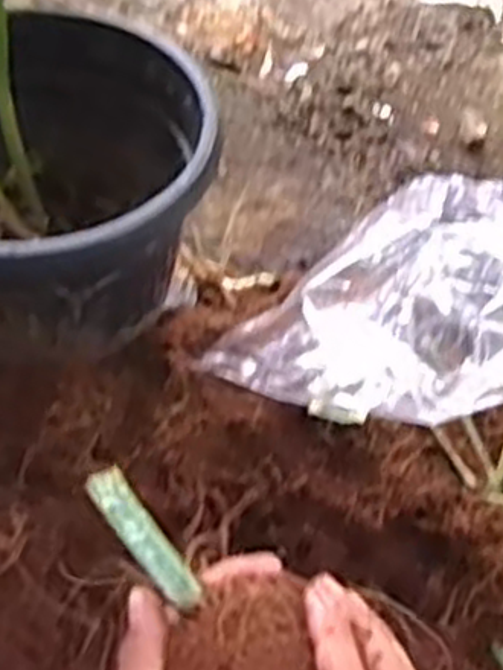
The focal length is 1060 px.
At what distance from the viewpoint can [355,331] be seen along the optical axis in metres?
1.000

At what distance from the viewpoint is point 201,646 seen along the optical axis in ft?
1.369

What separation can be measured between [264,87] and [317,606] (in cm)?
101.3

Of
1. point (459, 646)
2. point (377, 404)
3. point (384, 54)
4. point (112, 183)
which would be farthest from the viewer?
point (384, 54)

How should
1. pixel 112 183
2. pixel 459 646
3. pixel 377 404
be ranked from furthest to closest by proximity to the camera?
pixel 112 183
pixel 377 404
pixel 459 646

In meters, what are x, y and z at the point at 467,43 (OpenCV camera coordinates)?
(0.292, -0.395, 1.422)

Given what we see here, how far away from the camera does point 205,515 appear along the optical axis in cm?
90.8

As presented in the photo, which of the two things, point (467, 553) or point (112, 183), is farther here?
point (112, 183)

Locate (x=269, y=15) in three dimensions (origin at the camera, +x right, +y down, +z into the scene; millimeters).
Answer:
(24, -435, 1435)

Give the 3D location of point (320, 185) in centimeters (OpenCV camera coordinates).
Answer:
(8.1, -17.5, 123.2)

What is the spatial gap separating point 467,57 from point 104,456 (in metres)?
0.778

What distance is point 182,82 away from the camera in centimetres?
98.7

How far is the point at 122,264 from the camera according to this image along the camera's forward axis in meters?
0.891

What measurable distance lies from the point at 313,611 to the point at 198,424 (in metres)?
0.550

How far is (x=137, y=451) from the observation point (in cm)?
95.2

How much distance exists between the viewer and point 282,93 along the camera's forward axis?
4.385ft

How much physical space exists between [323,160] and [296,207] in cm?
8.9

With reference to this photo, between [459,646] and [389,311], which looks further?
[389,311]

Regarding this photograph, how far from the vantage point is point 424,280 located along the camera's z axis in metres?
1.046

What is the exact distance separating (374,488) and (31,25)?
1.752 ft

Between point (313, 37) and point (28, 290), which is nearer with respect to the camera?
point (28, 290)

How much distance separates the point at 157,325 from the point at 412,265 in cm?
25.7

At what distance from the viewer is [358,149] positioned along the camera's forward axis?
4.172 feet
